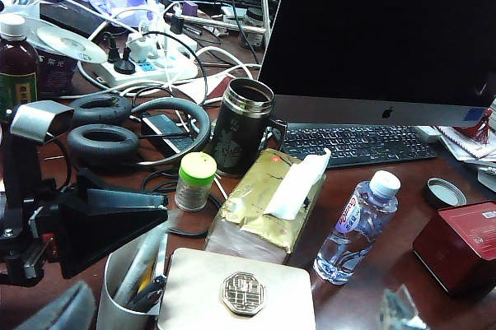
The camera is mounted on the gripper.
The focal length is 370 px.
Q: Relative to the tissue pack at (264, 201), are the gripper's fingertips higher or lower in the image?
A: Lower
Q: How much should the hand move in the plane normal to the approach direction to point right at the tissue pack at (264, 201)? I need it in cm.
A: Left: 0.3 cm, then down: 23.2 cm
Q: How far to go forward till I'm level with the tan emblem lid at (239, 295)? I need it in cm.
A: 17.9 cm
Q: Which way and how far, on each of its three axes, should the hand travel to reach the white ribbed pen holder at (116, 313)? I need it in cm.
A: Left: 12.7 cm, then down: 21.3 cm, then forward: 14.2 cm
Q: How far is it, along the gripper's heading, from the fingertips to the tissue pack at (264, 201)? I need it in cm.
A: 32.1 cm
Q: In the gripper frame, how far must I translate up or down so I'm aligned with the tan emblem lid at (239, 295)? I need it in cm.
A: Down: 23.6 cm
